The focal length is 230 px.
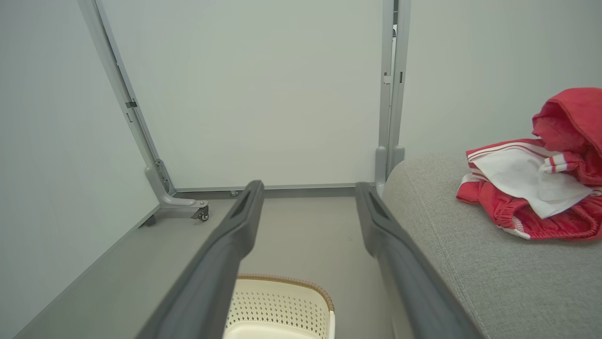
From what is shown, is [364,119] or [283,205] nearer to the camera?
[364,119]

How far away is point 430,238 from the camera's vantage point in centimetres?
33.8

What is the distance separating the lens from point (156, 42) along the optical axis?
814 millimetres

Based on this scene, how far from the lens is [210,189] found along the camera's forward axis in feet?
3.553

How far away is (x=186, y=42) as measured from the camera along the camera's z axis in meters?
0.802

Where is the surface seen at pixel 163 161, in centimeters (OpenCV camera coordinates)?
(-62.1, -3.5, 104.5)

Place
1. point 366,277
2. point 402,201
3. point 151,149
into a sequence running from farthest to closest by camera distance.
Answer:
point 151,149 → point 366,277 → point 402,201

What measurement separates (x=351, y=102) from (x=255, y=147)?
41.5 centimetres

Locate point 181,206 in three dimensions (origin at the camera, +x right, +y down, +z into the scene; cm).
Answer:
(-50.2, 15.8, 97.4)

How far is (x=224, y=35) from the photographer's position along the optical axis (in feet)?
2.553

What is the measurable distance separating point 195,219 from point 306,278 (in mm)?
531

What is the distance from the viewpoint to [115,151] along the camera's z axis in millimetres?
792

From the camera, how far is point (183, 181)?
108.0cm

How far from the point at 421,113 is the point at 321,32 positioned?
437 millimetres

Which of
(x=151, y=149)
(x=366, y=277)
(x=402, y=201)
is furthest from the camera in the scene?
(x=151, y=149)

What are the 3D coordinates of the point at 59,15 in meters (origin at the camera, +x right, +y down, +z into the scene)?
(-0.693, -0.446, 0.619)

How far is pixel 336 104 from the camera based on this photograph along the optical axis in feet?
2.743

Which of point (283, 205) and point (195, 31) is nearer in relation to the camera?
point (195, 31)

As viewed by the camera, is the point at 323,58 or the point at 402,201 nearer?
the point at 402,201

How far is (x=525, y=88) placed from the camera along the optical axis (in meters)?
0.717

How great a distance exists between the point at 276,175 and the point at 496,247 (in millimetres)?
807

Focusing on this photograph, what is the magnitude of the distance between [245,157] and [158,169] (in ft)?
1.304

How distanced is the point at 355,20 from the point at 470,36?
0.351 metres
